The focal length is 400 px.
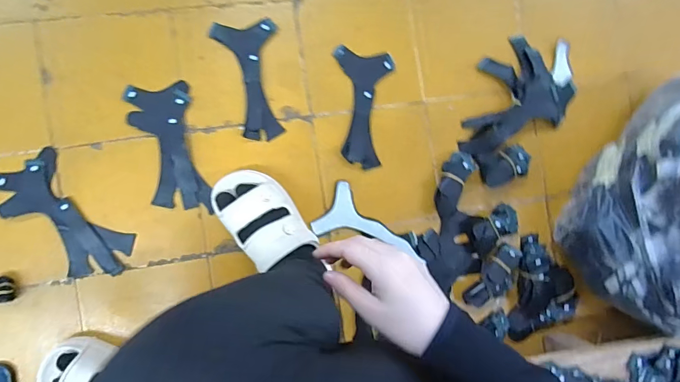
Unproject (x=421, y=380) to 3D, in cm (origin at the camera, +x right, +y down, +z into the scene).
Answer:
(6.8, 15.8, 33.1)

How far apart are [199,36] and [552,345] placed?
776 mm

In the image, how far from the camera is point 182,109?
24.87 inches

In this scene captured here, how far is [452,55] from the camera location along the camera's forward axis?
2.324 feet

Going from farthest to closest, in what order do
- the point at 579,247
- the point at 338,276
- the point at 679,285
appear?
the point at 579,247 > the point at 679,285 > the point at 338,276

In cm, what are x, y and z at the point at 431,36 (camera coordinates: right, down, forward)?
(16.2, -27.3, 70.3)

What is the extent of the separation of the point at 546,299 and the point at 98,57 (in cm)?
83.2

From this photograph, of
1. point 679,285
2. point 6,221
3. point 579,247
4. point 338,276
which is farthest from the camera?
point 579,247

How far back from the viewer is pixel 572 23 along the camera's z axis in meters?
0.73

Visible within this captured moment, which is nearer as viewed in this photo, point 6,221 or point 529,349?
point 6,221

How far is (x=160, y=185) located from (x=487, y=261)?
550 millimetres

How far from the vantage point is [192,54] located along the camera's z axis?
2.075 feet

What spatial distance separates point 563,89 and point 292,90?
0.49 m

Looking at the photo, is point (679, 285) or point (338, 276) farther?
point (679, 285)

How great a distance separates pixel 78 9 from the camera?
618 mm

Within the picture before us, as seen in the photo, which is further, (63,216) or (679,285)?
(63,216)

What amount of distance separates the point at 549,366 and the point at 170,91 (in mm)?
712

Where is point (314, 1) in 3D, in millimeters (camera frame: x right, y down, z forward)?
(-42, -320, 672)

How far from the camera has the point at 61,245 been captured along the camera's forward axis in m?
0.60

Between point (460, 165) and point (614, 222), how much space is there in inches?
9.69

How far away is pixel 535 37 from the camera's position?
2.359 ft

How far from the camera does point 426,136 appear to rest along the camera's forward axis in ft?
2.25

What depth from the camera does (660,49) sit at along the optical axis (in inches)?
30.45
